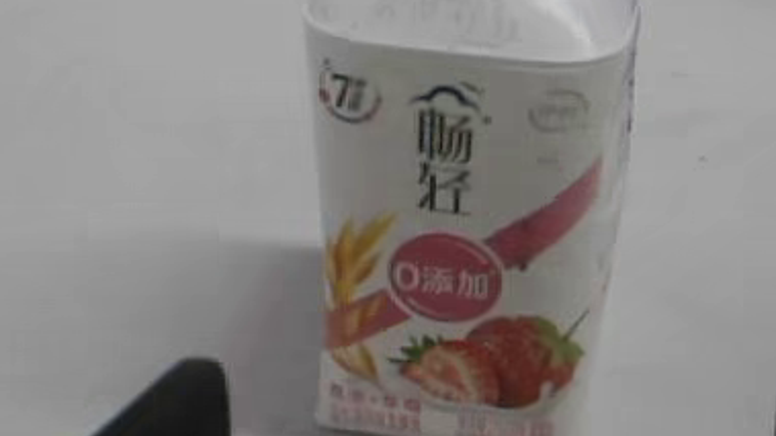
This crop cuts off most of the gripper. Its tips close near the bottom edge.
Distance from the fingertips to the bottle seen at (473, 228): five centimetres.
